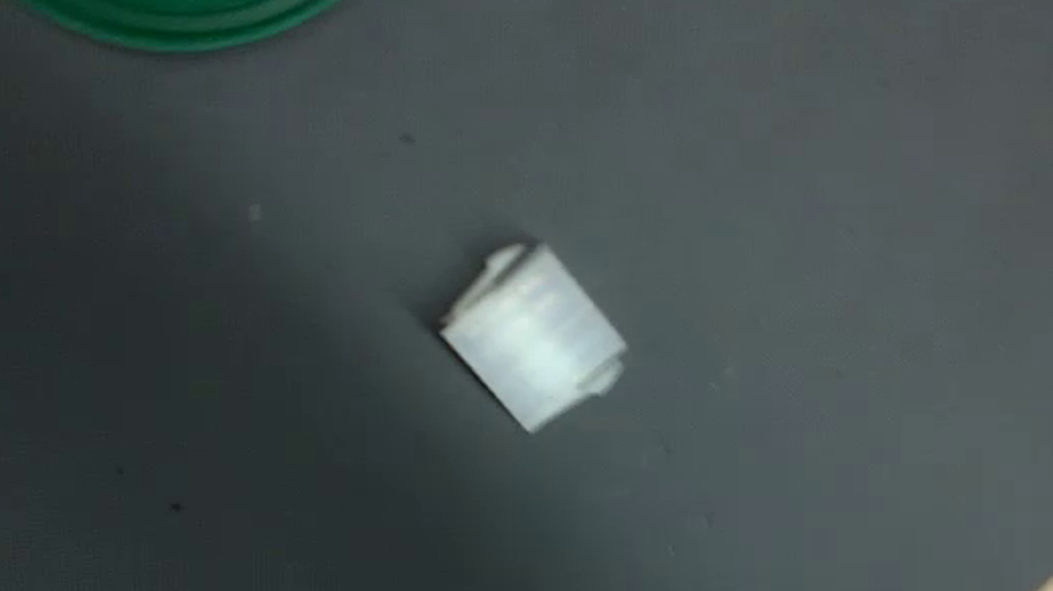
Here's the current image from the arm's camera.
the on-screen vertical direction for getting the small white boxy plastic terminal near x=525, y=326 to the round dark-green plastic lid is up
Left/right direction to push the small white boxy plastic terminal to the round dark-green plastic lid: left.
